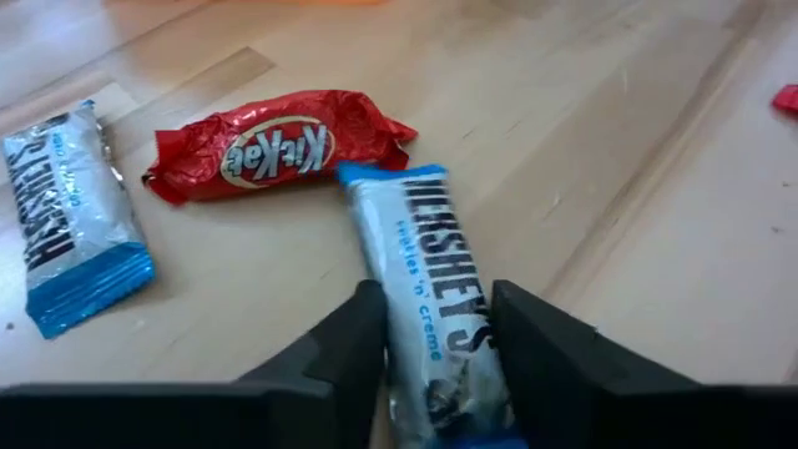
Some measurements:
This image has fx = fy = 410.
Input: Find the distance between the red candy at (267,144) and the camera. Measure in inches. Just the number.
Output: 4.9
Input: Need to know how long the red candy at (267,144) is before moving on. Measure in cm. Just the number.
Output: 7.9
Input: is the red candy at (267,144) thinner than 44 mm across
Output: Yes
